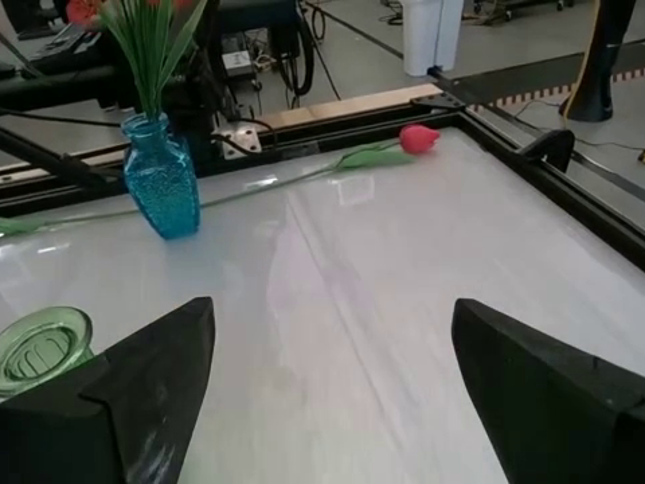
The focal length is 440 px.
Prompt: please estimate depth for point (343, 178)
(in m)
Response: 0.548 m

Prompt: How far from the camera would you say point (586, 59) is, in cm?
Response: 249.0 cm

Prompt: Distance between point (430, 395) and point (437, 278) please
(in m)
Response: 0.120 m

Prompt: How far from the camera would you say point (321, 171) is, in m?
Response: 0.563 m

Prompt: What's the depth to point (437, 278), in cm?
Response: 39.4 cm

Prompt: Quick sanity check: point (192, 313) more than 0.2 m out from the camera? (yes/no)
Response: no

